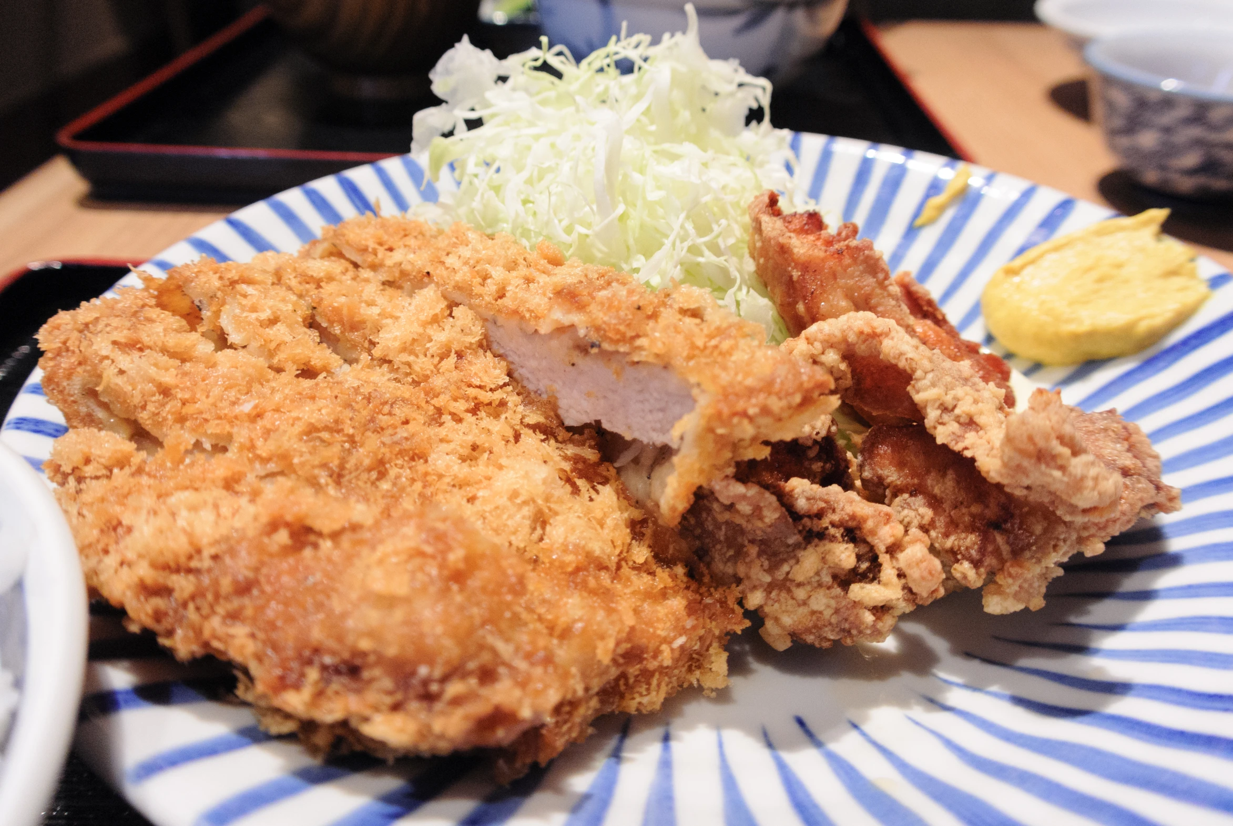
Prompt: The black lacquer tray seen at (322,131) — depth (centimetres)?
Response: 33.3

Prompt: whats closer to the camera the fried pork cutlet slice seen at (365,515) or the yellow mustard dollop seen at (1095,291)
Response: fried pork cutlet slice

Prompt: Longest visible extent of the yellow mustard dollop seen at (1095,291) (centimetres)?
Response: 5.5

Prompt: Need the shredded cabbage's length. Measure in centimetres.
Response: 10.3

